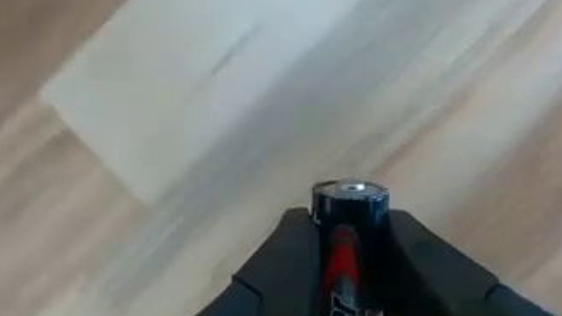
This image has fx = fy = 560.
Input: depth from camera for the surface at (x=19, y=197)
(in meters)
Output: roughly 0.158 m
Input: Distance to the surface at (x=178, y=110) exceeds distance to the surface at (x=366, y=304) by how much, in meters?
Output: roughly 0.060 m
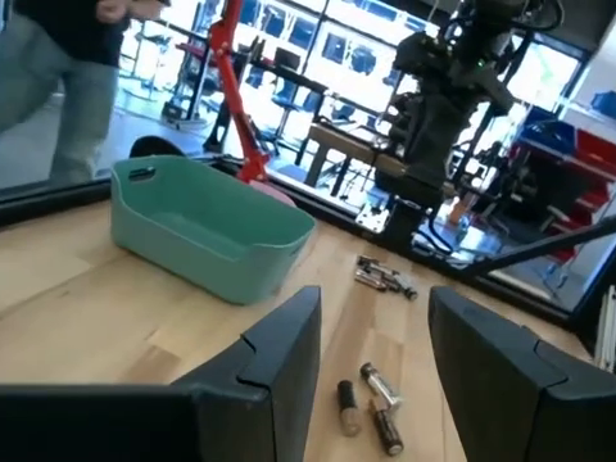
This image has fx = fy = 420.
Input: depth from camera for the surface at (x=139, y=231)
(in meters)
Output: roughly 0.434 m
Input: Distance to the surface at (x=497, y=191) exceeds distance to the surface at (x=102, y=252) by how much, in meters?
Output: roughly 2.135 m
